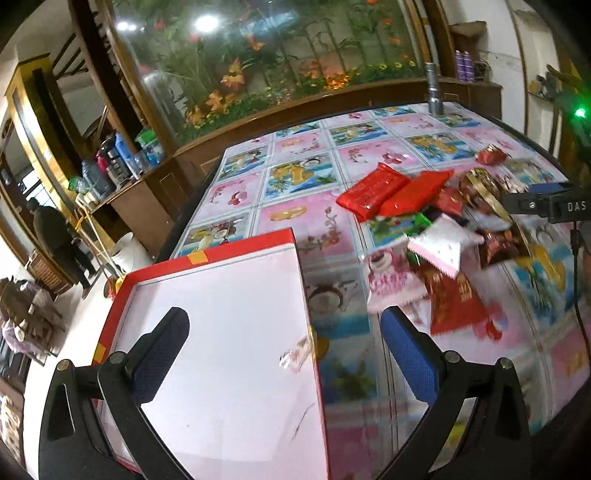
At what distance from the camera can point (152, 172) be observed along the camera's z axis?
125.6cm

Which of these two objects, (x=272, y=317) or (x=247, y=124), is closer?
(x=272, y=317)

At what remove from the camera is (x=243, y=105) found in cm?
118.4

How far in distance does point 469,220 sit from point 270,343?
0.845ft

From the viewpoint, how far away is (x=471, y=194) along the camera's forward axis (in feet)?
0.617

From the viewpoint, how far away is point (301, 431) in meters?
0.120

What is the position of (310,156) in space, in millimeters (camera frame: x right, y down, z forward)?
(54, -177, 445)

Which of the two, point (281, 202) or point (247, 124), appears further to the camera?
point (247, 124)

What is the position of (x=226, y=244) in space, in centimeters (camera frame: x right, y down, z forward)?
(-6.8, 0.4, 26.4)

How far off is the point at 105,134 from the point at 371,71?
2.072m

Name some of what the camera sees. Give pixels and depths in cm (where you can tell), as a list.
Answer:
- white dotted packet [443, 244]: 15.7 cm
- patterned tablecloth [296, 222]
- pink bear-print packet [392, 277]: 17.2 cm
- red-rimmed box [222, 332]: 20.5 cm
- red-and-gold packet [454, 303]: 13.8 cm

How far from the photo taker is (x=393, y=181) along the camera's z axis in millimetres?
273

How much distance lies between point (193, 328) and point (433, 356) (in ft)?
0.728

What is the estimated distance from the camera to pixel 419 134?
1.262 ft

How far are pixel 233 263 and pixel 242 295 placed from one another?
0.174 ft

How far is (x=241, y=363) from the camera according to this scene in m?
0.176

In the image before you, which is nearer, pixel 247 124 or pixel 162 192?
pixel 247 124

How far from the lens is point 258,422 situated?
0.432 feet
